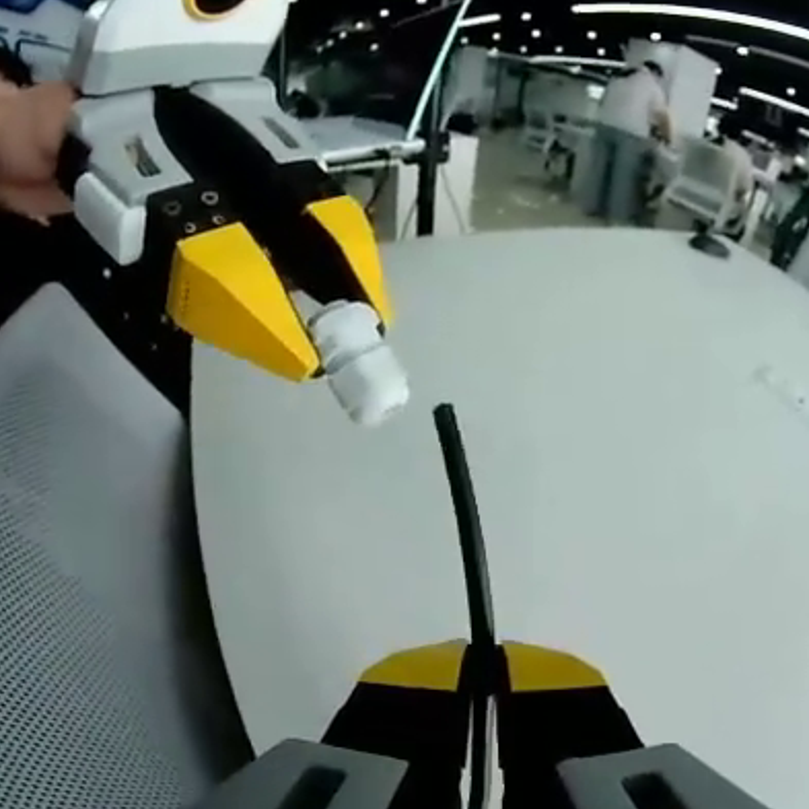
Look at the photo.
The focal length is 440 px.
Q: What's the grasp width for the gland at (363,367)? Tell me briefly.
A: About 18 mm.
